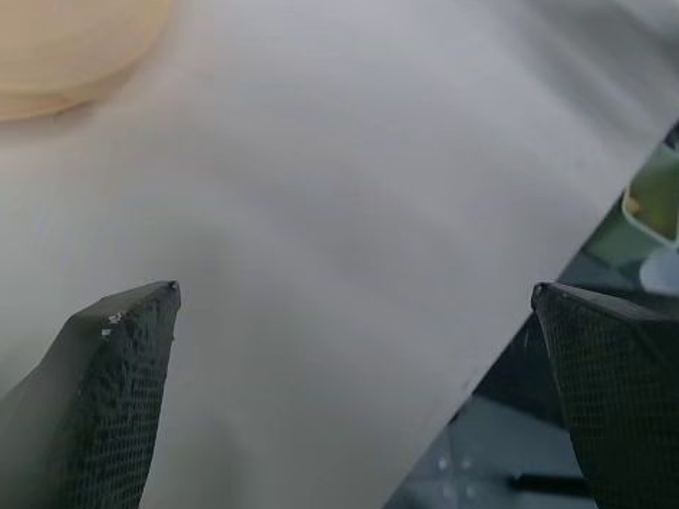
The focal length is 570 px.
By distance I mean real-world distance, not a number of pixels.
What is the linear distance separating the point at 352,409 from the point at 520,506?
0.858 meters

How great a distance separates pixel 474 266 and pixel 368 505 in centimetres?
8.7

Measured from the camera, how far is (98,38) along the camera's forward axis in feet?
0.523

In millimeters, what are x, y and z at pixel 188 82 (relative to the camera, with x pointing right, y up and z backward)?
(-49, 55, -179)

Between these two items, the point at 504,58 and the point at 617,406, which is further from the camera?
the point at 504,58

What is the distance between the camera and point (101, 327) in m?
0.070

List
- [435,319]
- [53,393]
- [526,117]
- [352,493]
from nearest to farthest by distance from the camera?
[53,393] < [352,493] < [435,319] < [526,117]

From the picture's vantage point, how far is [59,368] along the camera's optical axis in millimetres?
63

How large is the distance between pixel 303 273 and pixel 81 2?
0.332 ft

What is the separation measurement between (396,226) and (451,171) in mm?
37

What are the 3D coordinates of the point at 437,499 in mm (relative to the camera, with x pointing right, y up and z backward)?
(141, -356, -826)

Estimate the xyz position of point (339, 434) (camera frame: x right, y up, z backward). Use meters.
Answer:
(0.000, -0.047, -0.147)

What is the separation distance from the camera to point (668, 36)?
0.323 m

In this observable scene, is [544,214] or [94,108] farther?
[544,214]

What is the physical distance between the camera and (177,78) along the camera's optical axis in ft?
0.583

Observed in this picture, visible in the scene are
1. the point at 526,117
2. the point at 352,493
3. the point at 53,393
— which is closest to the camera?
the point at 53,393

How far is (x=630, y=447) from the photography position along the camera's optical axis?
0.075 metres

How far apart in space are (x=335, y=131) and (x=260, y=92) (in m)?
0.029

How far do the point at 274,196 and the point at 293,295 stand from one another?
1.30 inches

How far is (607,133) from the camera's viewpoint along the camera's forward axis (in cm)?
25.8

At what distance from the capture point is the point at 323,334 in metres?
0.159

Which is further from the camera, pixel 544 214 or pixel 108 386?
pixel 544 214

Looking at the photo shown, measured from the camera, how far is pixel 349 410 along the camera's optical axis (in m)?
0.152
